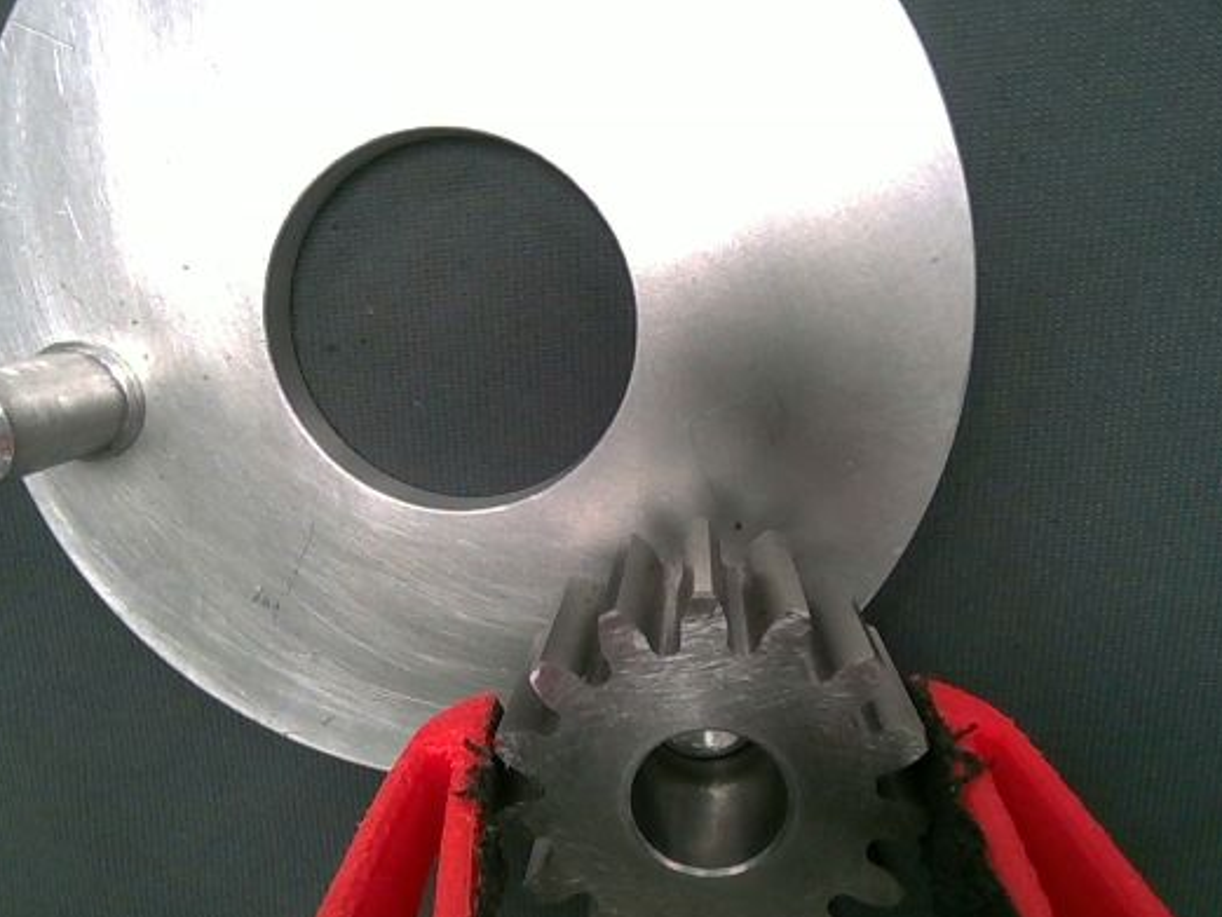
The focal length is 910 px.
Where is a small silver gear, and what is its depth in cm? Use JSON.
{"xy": [707, 723], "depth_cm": 8.2}
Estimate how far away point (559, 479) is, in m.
0.123
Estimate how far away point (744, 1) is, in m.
0.106
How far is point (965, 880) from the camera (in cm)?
7.4
